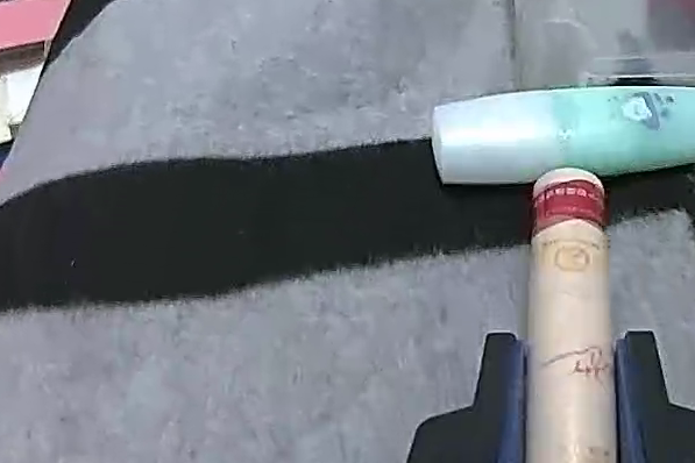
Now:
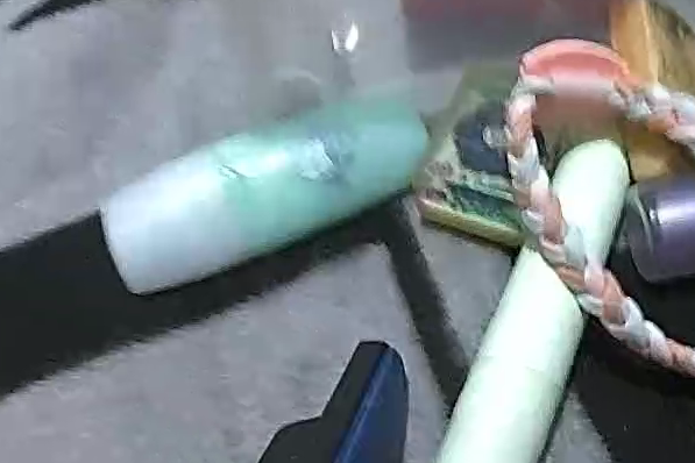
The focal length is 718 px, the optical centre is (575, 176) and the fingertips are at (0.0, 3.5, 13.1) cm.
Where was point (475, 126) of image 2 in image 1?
out of view
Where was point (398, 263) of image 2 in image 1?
out of view
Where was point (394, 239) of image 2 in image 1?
[693, 206]
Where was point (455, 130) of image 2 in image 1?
out of view
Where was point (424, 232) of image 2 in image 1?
out of view
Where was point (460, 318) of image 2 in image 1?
out of view
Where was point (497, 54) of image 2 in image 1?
out of view
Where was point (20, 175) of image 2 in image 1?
[311, 92]
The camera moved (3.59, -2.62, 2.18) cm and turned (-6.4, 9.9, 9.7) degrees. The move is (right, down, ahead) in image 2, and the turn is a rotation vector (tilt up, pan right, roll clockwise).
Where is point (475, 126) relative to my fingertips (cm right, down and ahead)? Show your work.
Same point in image 1: out of view, so can't triangulate
Estimated depth ≈ 14.9 cm
Right of the camera = (x − centre x) × depth / focal length = (475 − 575) × 14.9 / 718 = -2.1 cm
Down from the camera = (y − centre y) × depth / focal length = (126 − 176) × 14.9 / 718 = -1.0 cm
Offset = (right, down, depth) − fingertips = (-2.1, -1.0, 14.9) − (0.0, 3.5, 13.1) = (-2.1, -4.5, 1.8) cm
If I closed now, would that point be between the fingertips? no
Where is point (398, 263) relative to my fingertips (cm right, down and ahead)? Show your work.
Same point in image 1: out of view, so can't triangulate
Estimated depth ≈ 14.0 cm
Right of the camera = (x − centre x) × depth / focal length = (398 − 575) × 14.0 / 718 = -3.5 cm
Down from the camera = (y − centre y) × depth / focal length = (263 − 176) × 14.0 / 718 = 1.7 cm
Offset = (right, down, depth) − fingertips = (-3.5, 1.7, 14.0) − (0.0, 3.5, 13.1) = (-3.5, -1.8, 0.9) cm
If I closed now, would that point be between the fingertips? maybe
